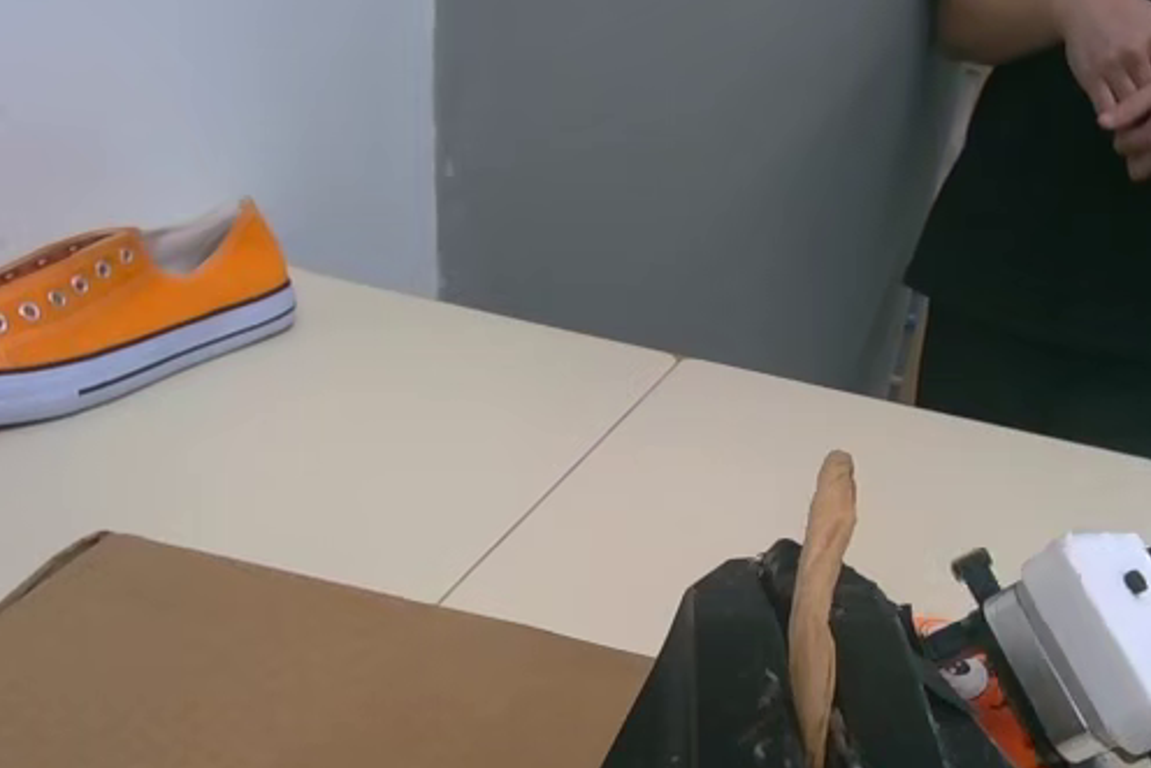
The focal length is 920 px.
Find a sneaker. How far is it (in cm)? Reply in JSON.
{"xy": [100, 314], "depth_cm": 49.9}
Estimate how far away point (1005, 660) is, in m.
0.236
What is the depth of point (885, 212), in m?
0.923
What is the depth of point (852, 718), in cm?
6.4
